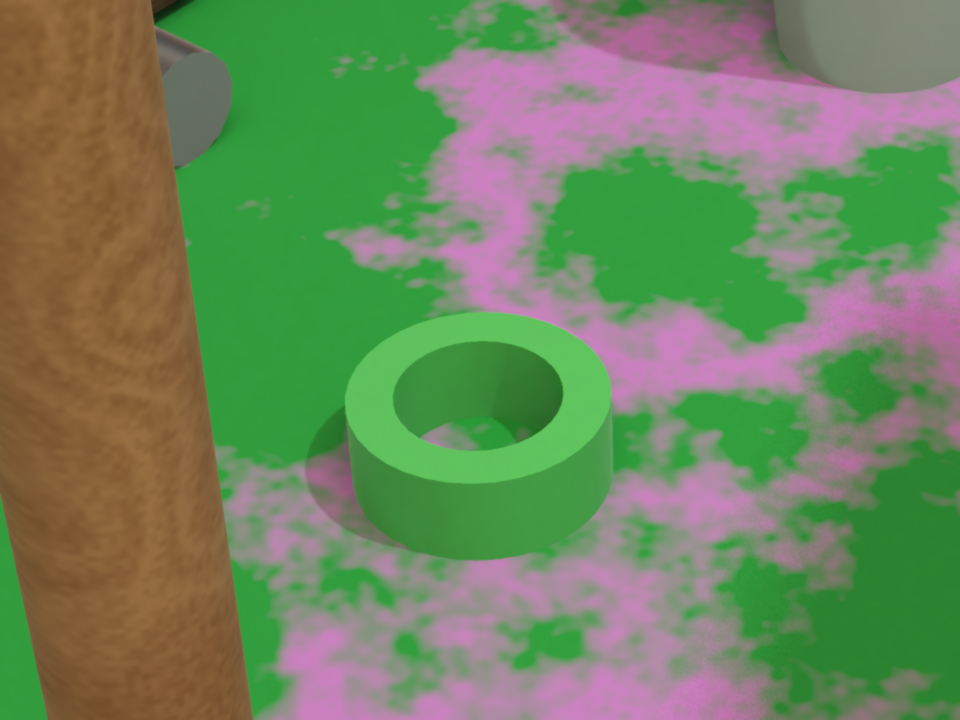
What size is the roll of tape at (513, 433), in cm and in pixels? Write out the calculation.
Physical span ~ 4.9 cm
Edges: (349, 444), (611, 428)
Apparent span = sqrt((611 - 349)**2 + (444 - 428)**2) = 262 px
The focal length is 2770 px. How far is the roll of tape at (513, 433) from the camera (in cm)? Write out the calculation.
Depth = focal length * physical span / apparent span = 2770 * 4.9 / 262 = 51.8 cm
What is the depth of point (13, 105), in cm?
22.9
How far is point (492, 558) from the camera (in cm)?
50.9
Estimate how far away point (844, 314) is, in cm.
56.0
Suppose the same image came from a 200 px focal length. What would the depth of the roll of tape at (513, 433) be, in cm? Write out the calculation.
Depth = focal length * physical span / apparent span = 200 * 4.9 / 262 = 3.7 cm
